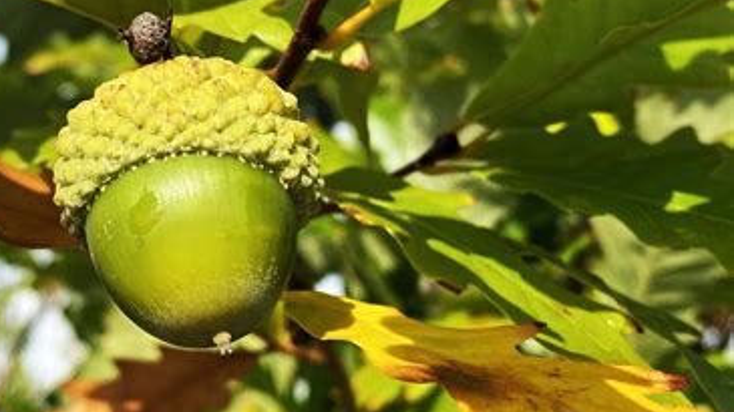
### How far back from the lens is the acorn cap?
20.9 centimeters

### Need depth of the green oak leaf @ (x=479, y=262) from the camera.
22.8 centimeters

### What's the camera's distance to the twig @ (x=316, y=11)?
21.8 centimeters

### camera to the point at (x=726, y=73) distance pls
25.6 centimeters

### Roughly how far is the twig @ (x=316, y=11) from the acorn cap @ (x=184, y=129) in the actual scene?
2.0 centimeters

### Quick one: depth of the point at (x=7, y=189)?
23.5 centimeters

### What's the depth to the point at (x=111, y=115)?
21.2 centimeters

